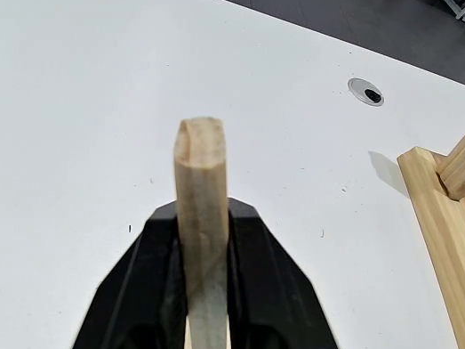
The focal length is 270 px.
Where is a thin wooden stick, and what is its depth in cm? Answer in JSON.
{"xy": [201, 144], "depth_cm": 6.7}
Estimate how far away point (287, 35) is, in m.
0.448
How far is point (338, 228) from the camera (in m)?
0.259
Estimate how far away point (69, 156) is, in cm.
22.0
